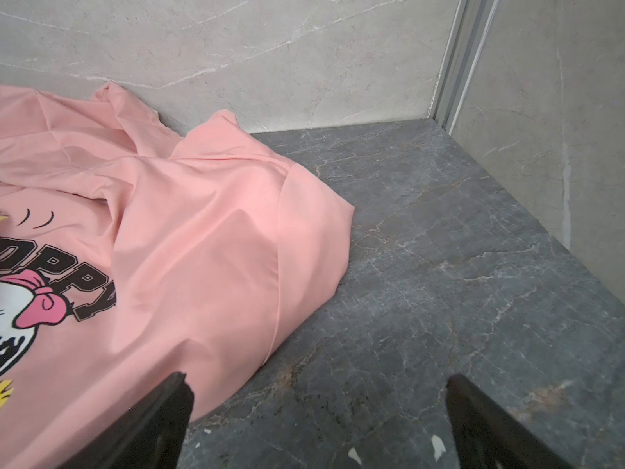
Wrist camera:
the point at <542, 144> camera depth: 31 cm.
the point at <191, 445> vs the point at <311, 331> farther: The point at <311, 331>.
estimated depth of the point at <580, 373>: 17 cm.
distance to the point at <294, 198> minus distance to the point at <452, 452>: 7 cm.
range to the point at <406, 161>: 34 cm.
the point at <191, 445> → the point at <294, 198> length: 16 cm.
